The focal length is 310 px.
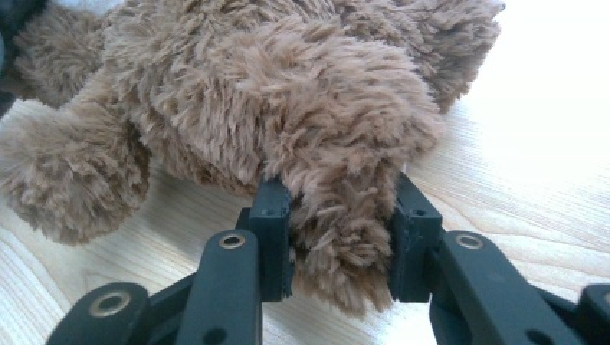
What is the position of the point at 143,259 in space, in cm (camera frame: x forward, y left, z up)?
(16.9, 8.8, -4.8)

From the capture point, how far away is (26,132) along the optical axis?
10.4cm

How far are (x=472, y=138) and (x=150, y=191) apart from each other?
0.215 m

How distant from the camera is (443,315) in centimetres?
6.7

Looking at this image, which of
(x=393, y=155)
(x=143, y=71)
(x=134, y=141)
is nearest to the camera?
(x=393, y=155)

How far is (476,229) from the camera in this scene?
0.158 m

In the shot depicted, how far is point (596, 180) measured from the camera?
171 millimetres

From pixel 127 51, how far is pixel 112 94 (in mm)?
25

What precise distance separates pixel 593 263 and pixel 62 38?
28.7 centimetres

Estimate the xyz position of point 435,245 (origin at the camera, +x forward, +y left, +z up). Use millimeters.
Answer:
(72, -30, -17)

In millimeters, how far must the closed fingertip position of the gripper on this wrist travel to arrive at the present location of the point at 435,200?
89

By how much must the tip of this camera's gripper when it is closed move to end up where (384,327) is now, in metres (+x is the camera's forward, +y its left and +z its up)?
(0.019, -0.025, -0.059)

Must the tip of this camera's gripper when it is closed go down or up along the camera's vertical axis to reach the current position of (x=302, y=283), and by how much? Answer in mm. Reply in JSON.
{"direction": "down", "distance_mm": 22}

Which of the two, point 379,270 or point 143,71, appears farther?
point 143,71

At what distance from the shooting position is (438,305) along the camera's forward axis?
70mm

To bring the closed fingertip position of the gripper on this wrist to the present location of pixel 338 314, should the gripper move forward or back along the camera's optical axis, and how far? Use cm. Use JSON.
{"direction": "forward", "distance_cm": 2.5}

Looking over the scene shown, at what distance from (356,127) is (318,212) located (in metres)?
0.022

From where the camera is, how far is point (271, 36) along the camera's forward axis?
89 millimetres

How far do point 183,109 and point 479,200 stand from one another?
6.16 inches

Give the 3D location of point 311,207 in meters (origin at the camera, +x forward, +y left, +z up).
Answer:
(0.074, -0.002, -0.008)

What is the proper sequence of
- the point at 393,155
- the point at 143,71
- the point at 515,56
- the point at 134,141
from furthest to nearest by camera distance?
the point at 515,56
the point at 134,141
the point at 143,71
the point at 393,155

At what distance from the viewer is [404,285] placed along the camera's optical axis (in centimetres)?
7.5

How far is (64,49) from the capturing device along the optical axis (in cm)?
16.9

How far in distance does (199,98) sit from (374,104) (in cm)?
5.1

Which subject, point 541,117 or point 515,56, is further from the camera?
point 515,56

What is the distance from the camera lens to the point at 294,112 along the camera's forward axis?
7.8 centimetres

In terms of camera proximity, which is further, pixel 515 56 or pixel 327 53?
pixel 515 56
